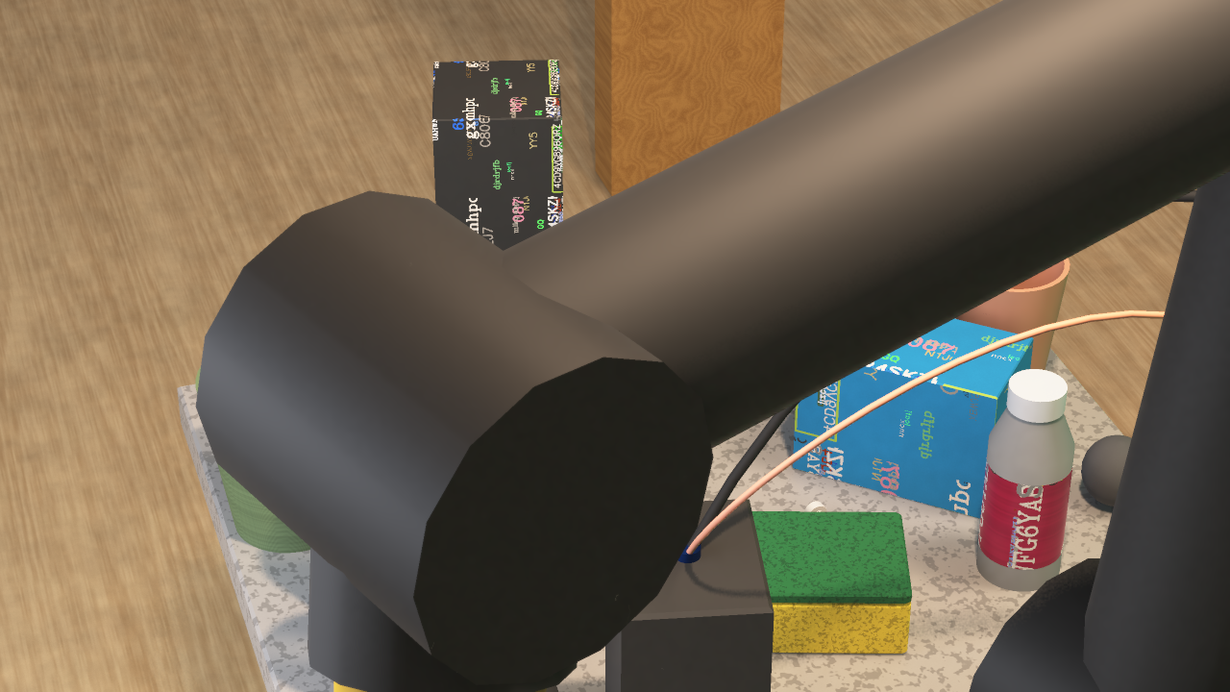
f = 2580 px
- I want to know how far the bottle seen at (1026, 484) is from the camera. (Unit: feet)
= 4.4
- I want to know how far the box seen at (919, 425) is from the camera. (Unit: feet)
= 4.6
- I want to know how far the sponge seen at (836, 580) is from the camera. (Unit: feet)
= 4.3
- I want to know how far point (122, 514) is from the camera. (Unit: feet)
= 8.2
